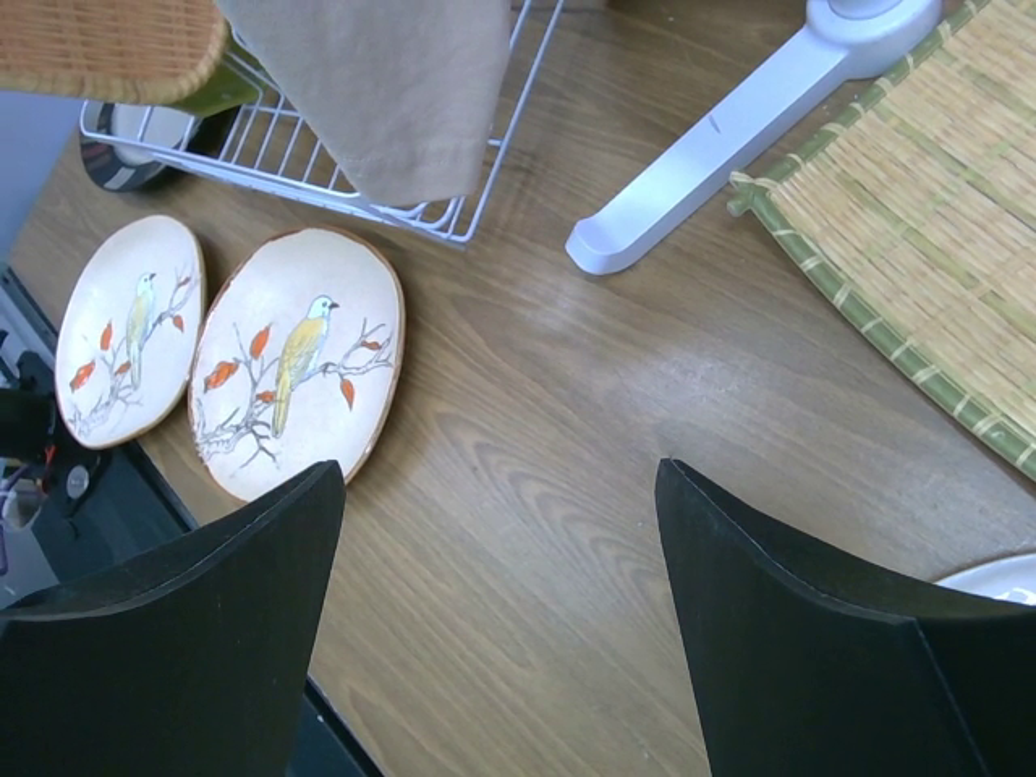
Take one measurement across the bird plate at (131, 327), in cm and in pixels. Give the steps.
Actual size ≈ 19.9 cm
Opposite edges: (101, 447), (158, 216)
Apparent size = sqrt((158 - 101)^2 + (447 - 216)^2) = 238 px
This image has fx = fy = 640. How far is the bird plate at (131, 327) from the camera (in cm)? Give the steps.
Distance from the camera = focal length * actual size / apparent size = 640 * 19.9 / 238 = 53.5 cm
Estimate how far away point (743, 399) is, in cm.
31.2
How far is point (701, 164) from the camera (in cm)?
32.5
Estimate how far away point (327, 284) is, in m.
0.443
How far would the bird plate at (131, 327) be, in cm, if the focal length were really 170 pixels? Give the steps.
Distance from the camera = focal length * actual size / apparent size = 170 * 19.9 / 238 = 14.2 cm
